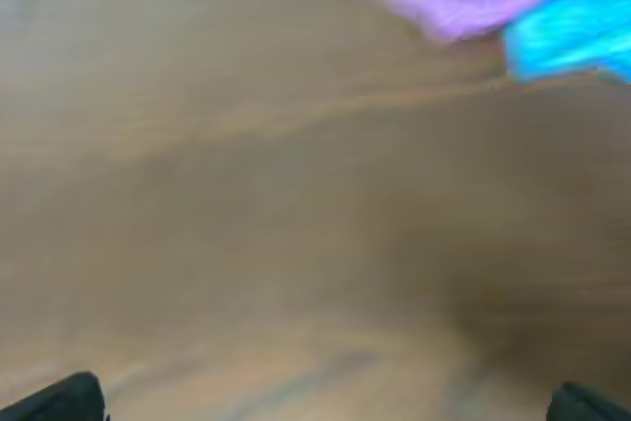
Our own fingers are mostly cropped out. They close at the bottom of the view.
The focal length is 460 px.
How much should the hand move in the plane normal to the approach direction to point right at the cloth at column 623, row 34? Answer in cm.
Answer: 19.7 centimetres right, 7.4 centimetres up.
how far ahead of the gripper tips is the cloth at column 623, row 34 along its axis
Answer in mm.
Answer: 261 millimetres.
